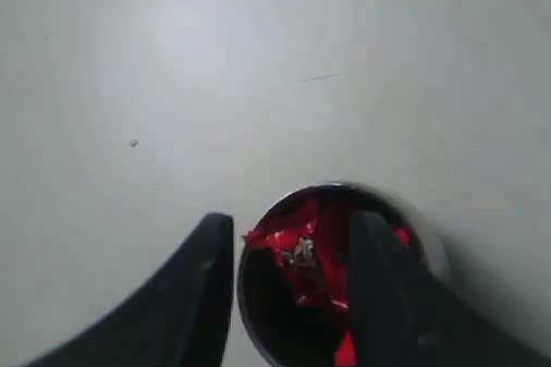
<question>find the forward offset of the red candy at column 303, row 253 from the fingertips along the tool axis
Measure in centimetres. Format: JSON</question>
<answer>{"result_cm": 5.7}</answer>
